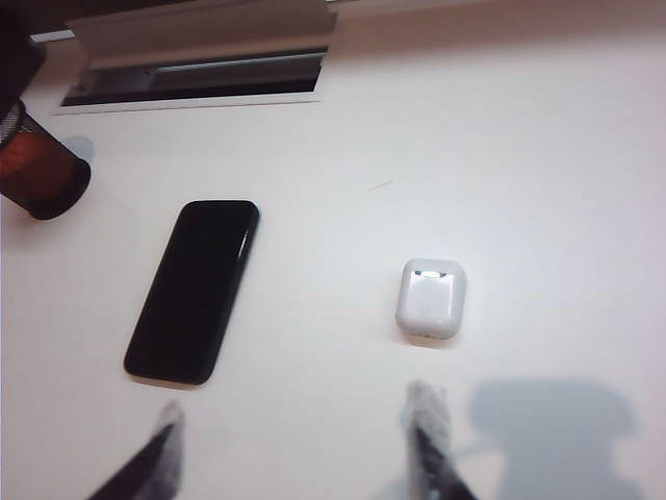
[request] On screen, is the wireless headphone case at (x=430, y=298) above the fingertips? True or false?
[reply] True.
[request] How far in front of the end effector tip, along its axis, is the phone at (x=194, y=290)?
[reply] 25.7cm from the fingertips.
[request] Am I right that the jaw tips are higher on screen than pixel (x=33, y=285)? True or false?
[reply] False.
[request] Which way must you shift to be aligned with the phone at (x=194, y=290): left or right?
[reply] Easy: left.
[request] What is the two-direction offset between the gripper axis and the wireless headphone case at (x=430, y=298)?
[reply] Move 6.8cm to the right and 11.9cm down.
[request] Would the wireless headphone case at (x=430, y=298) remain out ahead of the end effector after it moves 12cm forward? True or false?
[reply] True
